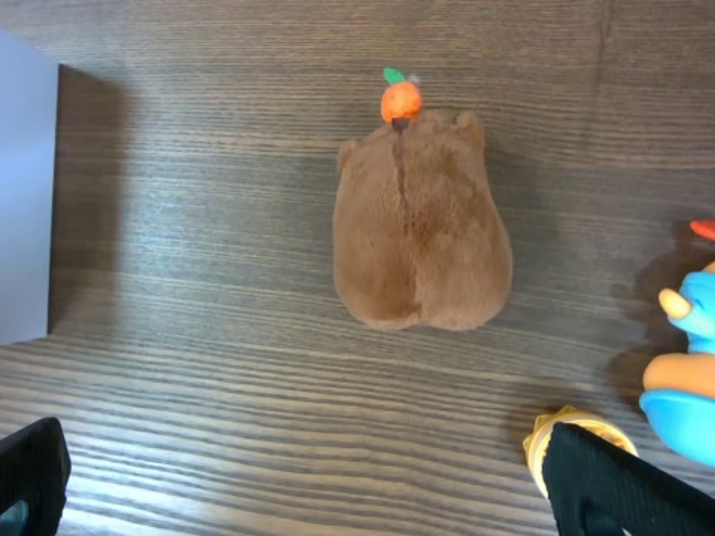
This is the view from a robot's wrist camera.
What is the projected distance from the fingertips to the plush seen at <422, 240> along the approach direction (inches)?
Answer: 4.5 inches from the fingertips.
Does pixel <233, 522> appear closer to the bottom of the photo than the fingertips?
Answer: Yes.
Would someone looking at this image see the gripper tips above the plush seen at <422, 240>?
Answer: No.
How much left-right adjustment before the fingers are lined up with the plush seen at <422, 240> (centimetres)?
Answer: For the plush seen at <422, 240>: 4.6 centimetres to the right.
